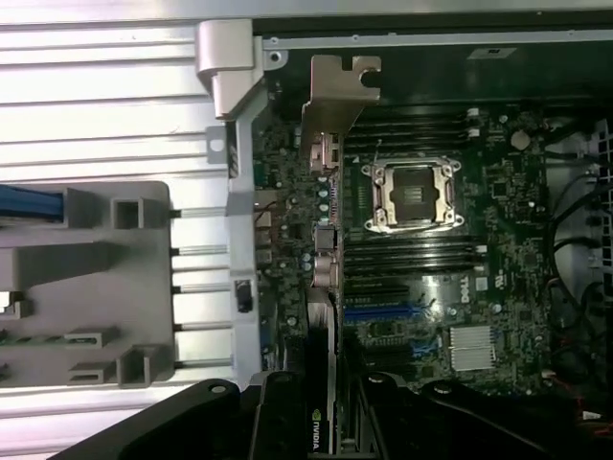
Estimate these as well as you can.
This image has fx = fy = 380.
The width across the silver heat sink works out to 4.3 centimeters.
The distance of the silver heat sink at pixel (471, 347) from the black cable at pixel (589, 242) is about 17.3 centimeters.
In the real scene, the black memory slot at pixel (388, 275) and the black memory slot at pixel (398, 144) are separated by 13.3 centimeters, point to point.
